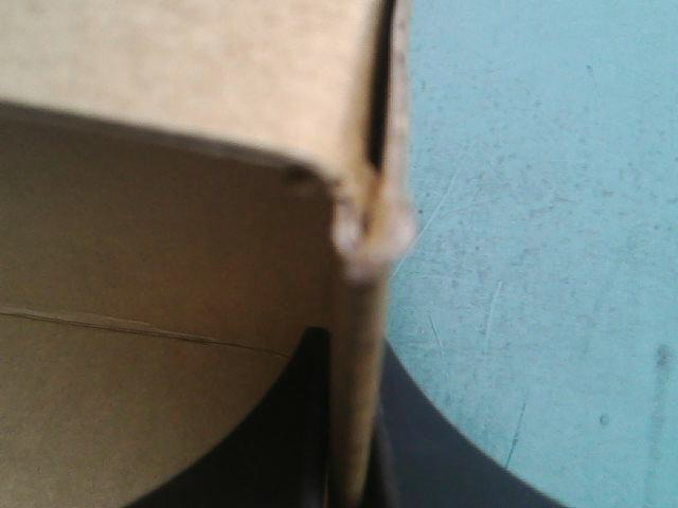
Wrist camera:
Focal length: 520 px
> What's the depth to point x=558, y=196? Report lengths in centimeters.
Roughly 25.2 cm.
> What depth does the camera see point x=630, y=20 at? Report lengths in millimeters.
Approximately 283 mm.
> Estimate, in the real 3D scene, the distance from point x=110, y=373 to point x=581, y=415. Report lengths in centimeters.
roughly 19.5 cm
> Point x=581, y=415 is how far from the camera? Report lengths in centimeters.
It's about 21.9 cm away.
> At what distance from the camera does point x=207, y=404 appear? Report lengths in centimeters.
That's 21.5 cm.
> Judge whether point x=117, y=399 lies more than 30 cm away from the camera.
No.
